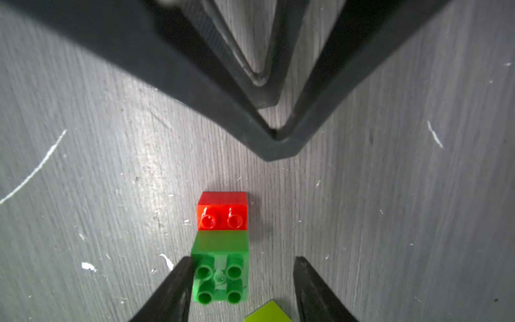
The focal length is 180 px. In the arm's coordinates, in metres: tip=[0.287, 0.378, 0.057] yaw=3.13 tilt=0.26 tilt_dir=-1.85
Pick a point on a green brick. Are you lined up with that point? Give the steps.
Green brick: at (220, 247)
Spot straight below the gripper: (249, 260)
Gap right in the picture ≈ -0.016 m
Gap up in the picture ≈ 0.007 m
Picture right, in the arm's axes = (cos(yaw), sin(yaw)) = (cos(3.13), sin(3.13)) = (-1.000, 0.012)
Picture up, in the arm's axes = (-sin(yaw), cos(yaw)) = (-0.012, -1.000)
Move = gap right × picture right + gap up × picture up = -0.016 × (-1.000, 0.012) + 0.007 × (-0.012, -1.000) = (0.016, -0.007) m
Target = tip + move = (0.287, 0.378) + (0.016, -0.007) = (0.303, 0.371) m
Length of the move = √(0.016² + (-0.007)²) = 0.017 m
Lined up (within 0.02 m)? 0.017 < 0.02, so yes
